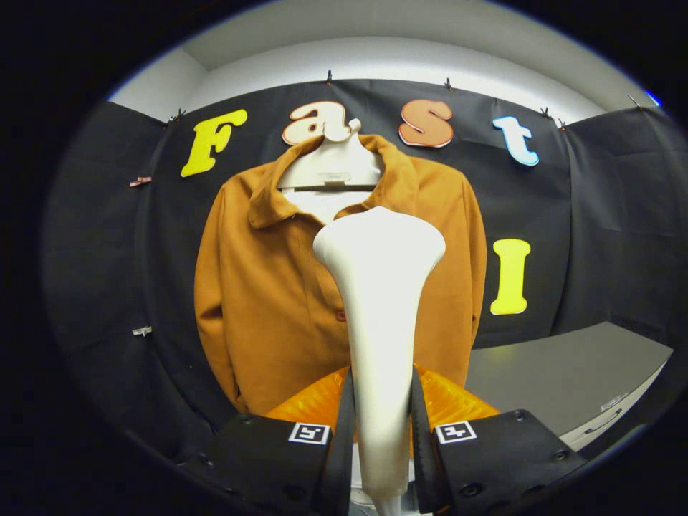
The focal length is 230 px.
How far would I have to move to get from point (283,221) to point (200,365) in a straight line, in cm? 90.9 centimeters.
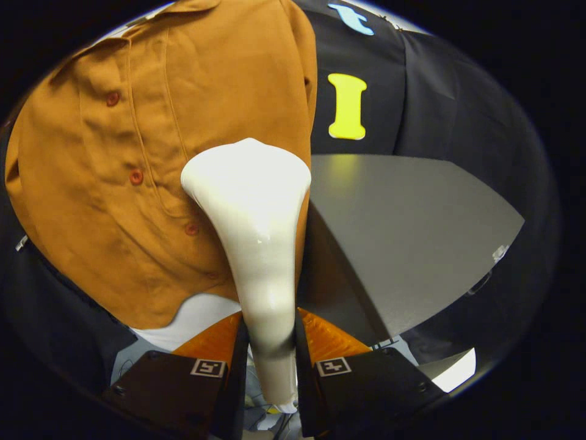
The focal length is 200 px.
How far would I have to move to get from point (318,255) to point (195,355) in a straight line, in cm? 17.3 centimeters.
